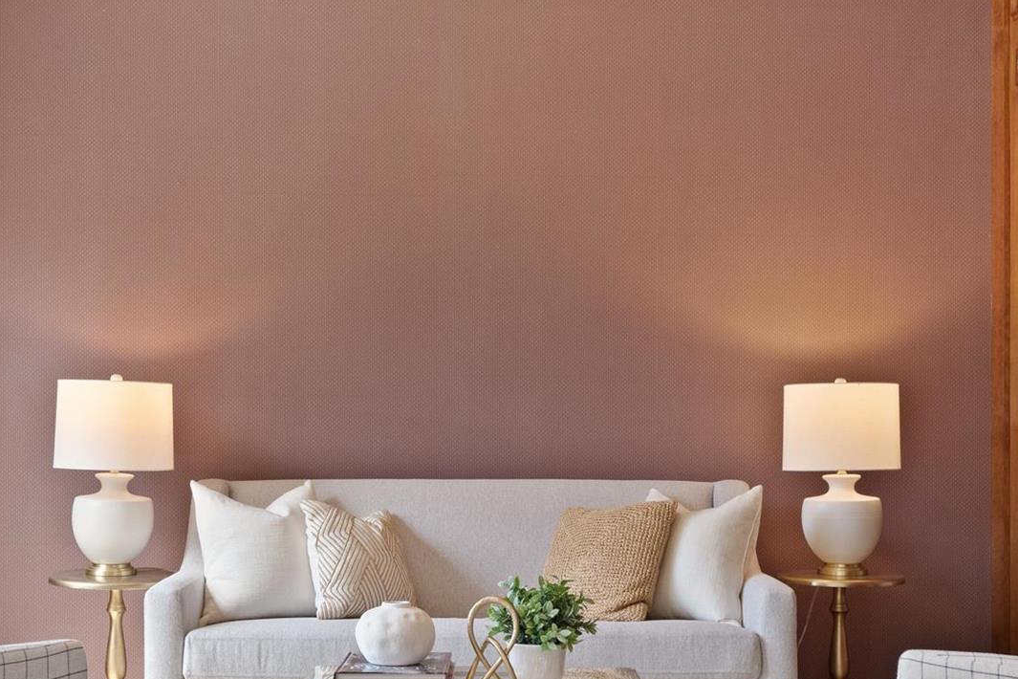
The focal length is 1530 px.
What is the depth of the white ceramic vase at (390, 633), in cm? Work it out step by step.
Endpoints: (354, 633), (435, 634)
True span ≈ 19.5 cm
Span in the image = √((435 - 354)² + (634 - 633)²) = 81 px
Depth = focal length × true span / span in the image = 1530 × 19.5 / 81 = 368.3 cm
